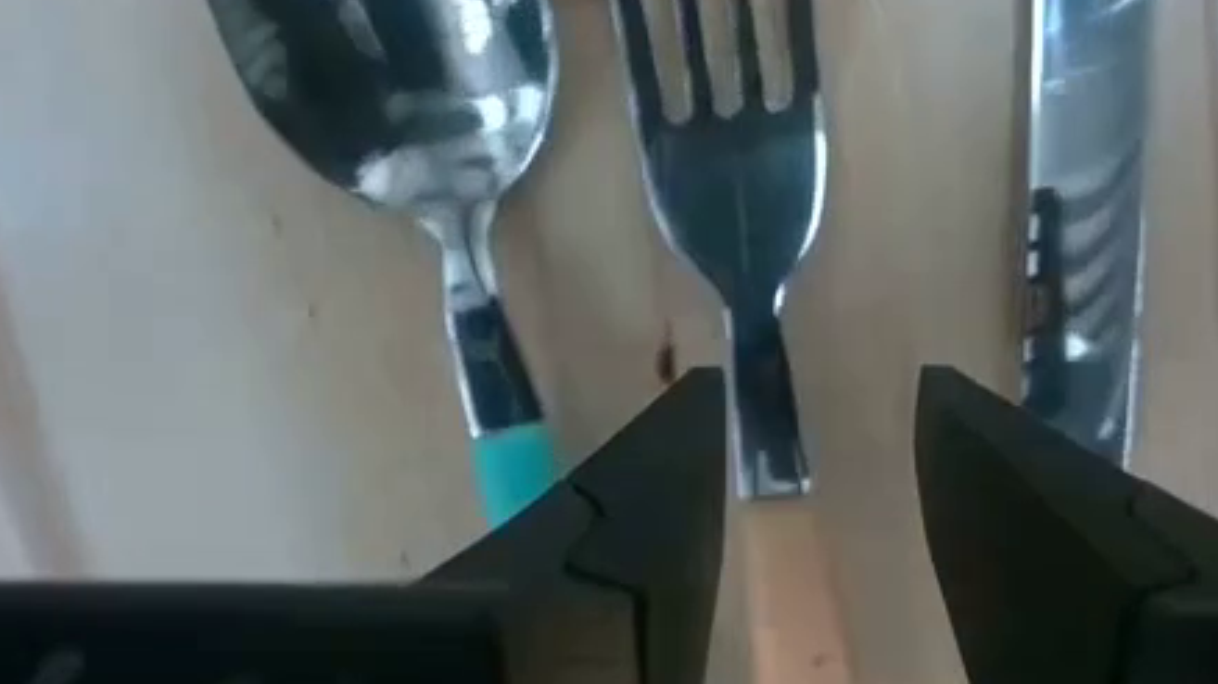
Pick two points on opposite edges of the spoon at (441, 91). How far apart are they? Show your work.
Actual span ≈ 3.4 cm
Edge pixels: (298, 153), (553, 43)
Span in pixels = √((553 − 298)² + (153 − 43)²) = 278 px
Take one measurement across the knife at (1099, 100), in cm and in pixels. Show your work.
Actual span ≈ 1.5 cm
Edge pixels: (1029, 99), (1148, 102)
Span in pixels = √((1148 − 1029)² + (102 − 99)²) = 119 px
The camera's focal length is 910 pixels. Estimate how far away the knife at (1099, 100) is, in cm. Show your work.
Distance = focal length × actual span ÷ span in pixels = 910 × 1.5 ÷ 119 = 11.5 cm
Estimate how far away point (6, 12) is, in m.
0.116
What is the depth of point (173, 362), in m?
0.125
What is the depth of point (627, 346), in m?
0.122
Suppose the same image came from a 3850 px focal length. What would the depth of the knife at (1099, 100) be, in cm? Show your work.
Distance = focal length × actual span ÷ span in pixels = 3850 × 1.5 ÷ 119 = 48.5 cm
